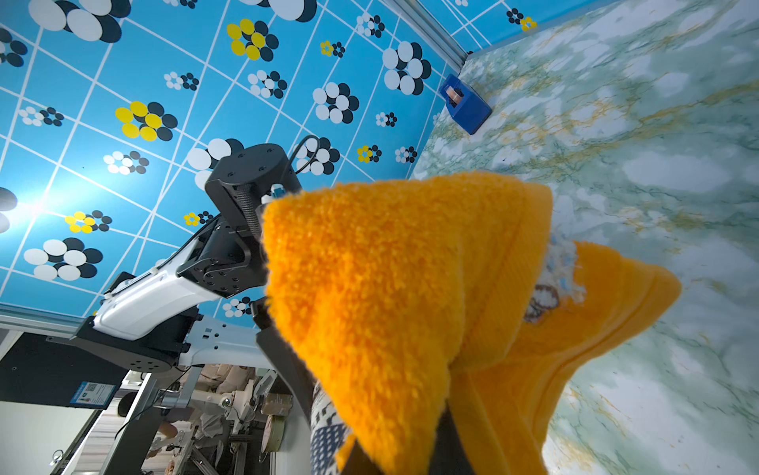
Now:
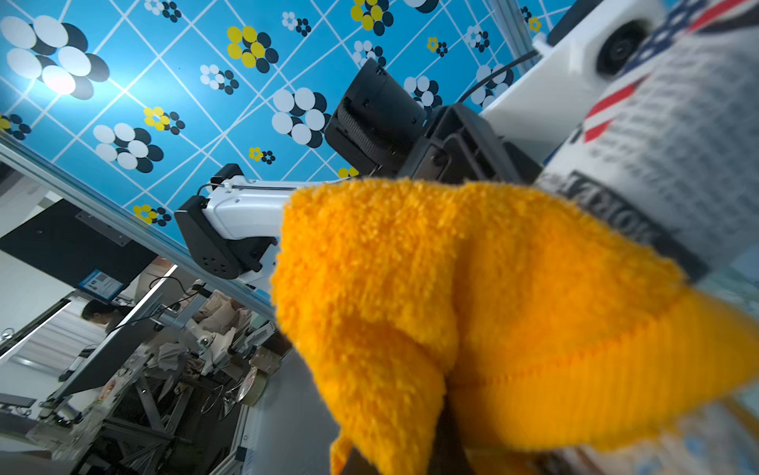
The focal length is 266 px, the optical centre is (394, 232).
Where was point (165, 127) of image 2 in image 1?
[93, 228]
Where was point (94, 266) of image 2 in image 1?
[79, 380]
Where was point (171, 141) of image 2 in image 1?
[104, 238]
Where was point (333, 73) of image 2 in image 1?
[237, 113]
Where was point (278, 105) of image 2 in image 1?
[196, 165]
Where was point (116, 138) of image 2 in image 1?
[49, 255]
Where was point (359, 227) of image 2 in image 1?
moved
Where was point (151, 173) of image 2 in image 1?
[98, 275]
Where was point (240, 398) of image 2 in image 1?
[264, 448]
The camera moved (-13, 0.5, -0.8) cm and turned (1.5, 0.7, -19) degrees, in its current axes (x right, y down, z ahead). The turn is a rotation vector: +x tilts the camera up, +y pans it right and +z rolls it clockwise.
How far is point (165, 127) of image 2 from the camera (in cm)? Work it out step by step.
Match in image 1: (93, 228)
Lens distortion: small
With the camera's turn undone = (93, 228) rotated by (-1.5, -0.7, 19) degrees = (104, 136)
Disparity in x = 104 - 165 = -61 px
Pixels from centre = 104 - 394 = -290 px
Depth = (focal length * move right - pixels from centre * move ahead) / disparity = (266 * (-13) - (-290) * (-0.8)) / (-61) = (-3458 - 232) / (-61) = -3690 / (-61) = 60.5 cm
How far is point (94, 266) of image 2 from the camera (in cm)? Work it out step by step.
Match in image 1: (79, 380)
Lens distortion: small, but non-square pixels can throw off triangulation
Depth by eye: about 70.3 cm
